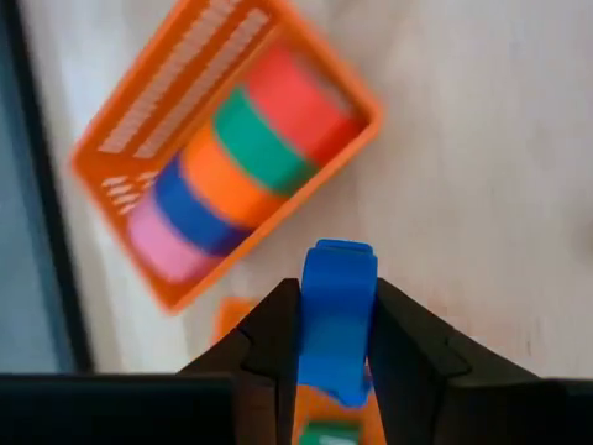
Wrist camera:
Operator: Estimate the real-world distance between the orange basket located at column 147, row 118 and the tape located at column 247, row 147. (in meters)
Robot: 0.093 m.
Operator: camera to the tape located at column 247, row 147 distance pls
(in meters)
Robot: 0.179 m.
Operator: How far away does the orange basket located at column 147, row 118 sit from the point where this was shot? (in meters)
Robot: 0.237 m.
